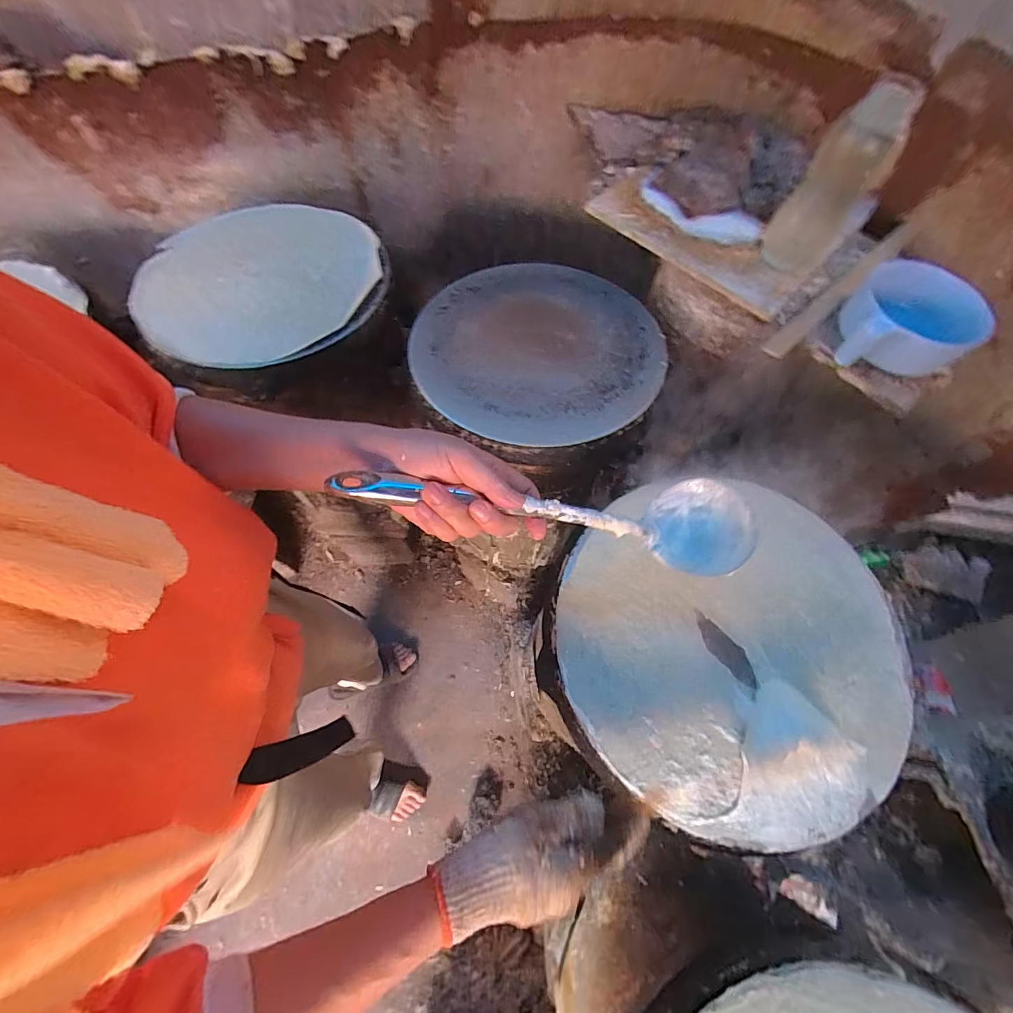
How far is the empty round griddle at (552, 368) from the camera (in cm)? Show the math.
Opposite edges: (407, 356), (668, 356)
Actual size: about 38.8 cm
Apparent size = 668 - 407 = 261 px
Focal length: about 430 px
Depth = focal length * actual size / apparent size = 430 * 38.8 / 261 = 63.9 cm
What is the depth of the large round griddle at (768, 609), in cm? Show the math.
Opposite edges: (730, 481), (733, 849)
Actual size: about 38.9 cm
Apparent size = sqrt((733 - 730)^2 + (849 - 481)^2) = 368 px
Depth = focal length * actual size / apparent size = 430 * 38.9 / 368 = 45.5 cm
